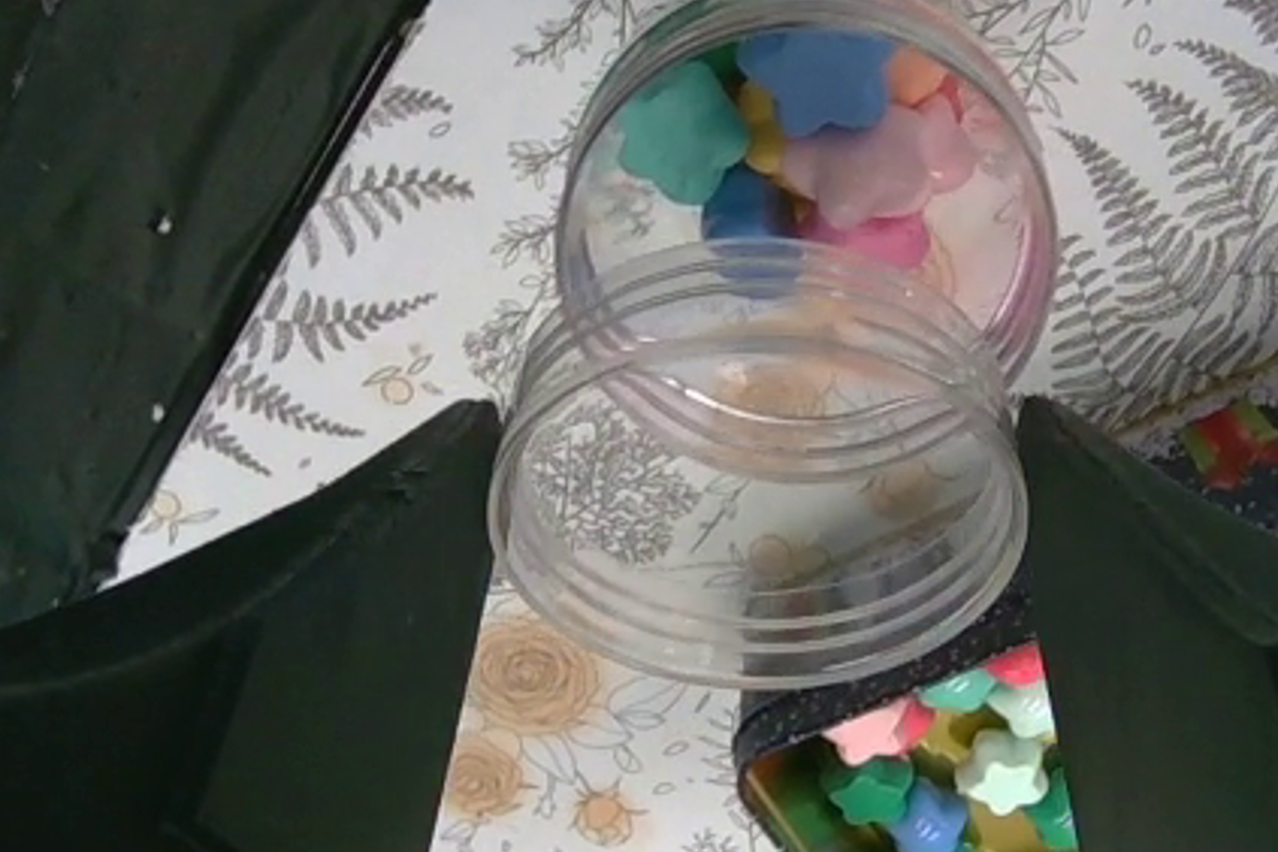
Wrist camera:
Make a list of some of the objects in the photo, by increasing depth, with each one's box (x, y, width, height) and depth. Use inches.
1. colorful star candy: [737, 30, 157, 109]; 7.3 in
2. colorful star candy: [885, 48, 67, 58]; 7.4 in
3. colorful star candy: [825, 698, 112, 69]; 11.5 in
4. colorful star candy: [918, 668, 82, 45]; 11.8 in
5. colorful star candy: [955, 728, 93, 88]; 12.0 in
6. colorful star candy: [825, 758, 90, 67]; 12.2 in

